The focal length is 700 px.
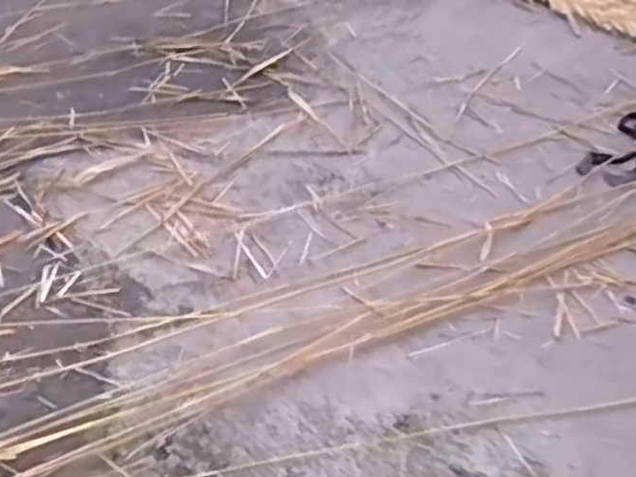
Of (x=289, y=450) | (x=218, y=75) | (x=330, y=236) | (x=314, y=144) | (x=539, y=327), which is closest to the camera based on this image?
(x=289, y=450)

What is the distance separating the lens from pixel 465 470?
104.2cm

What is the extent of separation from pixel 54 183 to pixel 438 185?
2.696 ft

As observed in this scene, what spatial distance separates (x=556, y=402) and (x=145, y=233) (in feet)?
2.675

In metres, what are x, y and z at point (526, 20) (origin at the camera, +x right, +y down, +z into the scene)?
(0.558, -0.585, 1.892)

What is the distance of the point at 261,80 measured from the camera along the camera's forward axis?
1.739m

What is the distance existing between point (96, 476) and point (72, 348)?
252mm

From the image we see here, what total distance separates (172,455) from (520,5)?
150.7 cm

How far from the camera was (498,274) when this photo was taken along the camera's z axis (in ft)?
4.378

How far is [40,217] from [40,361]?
36.5 cm

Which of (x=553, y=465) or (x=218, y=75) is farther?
(x=218, y=75)

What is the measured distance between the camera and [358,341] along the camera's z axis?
1192mm

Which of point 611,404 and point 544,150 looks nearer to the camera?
point 611,404

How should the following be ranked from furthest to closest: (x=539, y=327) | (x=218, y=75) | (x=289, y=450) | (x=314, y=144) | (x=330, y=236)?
(x=218, y=75) → (x=314, y=144) → (x=330, y=236) → (x=539, y=327) → (x=289, y=450)

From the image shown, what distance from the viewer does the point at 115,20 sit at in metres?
1.925

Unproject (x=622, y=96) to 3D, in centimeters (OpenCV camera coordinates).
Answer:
(73.7, -34.5, 172.4)

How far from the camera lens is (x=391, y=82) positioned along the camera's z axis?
1.713 metres

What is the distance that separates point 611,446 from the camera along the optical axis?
1.095 meters

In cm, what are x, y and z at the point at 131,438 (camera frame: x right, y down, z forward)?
(-28.4, 30.4, 105.8)

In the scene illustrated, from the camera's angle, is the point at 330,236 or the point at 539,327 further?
the point at 330,236

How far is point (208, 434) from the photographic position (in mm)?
1072

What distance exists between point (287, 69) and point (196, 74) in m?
0.233

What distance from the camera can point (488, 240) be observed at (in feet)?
4.551
